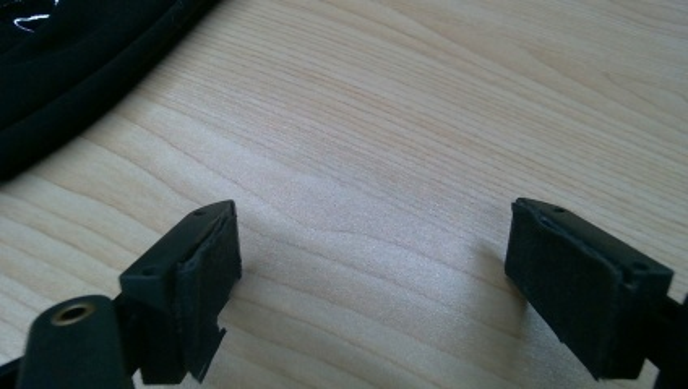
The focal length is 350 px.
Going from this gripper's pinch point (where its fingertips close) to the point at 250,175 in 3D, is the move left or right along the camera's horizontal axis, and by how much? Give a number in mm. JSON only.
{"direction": "left", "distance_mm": 40}

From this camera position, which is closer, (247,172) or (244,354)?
(244,354)

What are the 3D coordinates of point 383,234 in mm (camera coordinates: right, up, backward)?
(13, -12, -109)

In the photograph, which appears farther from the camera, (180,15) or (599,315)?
(180,15)

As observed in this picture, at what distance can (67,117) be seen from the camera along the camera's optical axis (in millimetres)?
122

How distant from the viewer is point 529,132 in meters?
0.129

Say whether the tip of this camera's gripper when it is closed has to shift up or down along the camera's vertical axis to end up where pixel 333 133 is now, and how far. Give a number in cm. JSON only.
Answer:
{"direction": "up", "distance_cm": 3.1}

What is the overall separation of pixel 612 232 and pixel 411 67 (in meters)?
0.093

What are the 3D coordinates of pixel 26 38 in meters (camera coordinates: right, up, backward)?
(-0.117, 0.059, -0.130)

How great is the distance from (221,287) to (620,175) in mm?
132

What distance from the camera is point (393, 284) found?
10.2cm

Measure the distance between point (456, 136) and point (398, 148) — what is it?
0.022 m

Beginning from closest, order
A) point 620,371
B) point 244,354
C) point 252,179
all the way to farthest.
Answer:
point 620,371, point 244,354, point 252,179

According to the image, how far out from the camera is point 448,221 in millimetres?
112

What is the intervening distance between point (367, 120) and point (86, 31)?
0.367ft

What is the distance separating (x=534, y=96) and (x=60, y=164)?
0.175 m

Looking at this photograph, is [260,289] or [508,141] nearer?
[260,289]

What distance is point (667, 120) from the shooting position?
0.131 meters

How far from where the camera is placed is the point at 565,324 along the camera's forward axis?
7.2 cm

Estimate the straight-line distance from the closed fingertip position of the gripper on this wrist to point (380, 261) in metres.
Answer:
0.014

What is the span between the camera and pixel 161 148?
12.4 centimetres

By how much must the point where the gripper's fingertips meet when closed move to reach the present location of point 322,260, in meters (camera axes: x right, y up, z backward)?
(-0.015, -0.011, 0.007)

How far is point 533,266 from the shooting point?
81mm

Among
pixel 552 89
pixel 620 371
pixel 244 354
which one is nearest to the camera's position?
pixel 620 371

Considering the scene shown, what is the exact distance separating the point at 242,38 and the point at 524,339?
0.154 metres

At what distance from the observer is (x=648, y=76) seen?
0.141 m

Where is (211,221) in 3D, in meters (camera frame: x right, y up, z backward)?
(-0.028, -0.006, -0.076)
